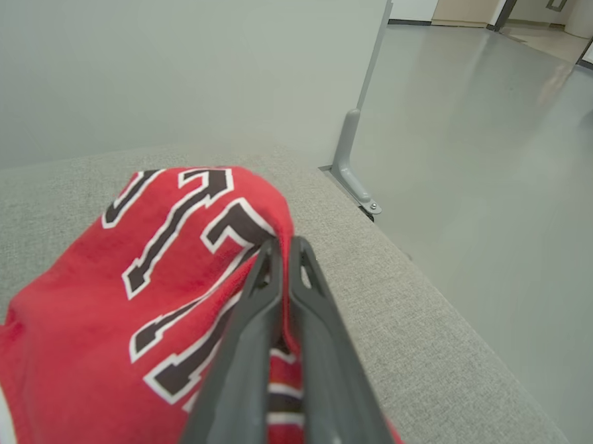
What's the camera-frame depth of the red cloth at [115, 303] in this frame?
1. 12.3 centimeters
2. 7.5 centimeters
1
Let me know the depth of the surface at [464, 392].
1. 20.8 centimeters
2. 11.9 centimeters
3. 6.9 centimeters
1
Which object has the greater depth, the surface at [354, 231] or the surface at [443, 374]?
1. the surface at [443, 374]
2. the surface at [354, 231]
2
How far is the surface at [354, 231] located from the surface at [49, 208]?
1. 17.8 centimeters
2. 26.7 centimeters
2
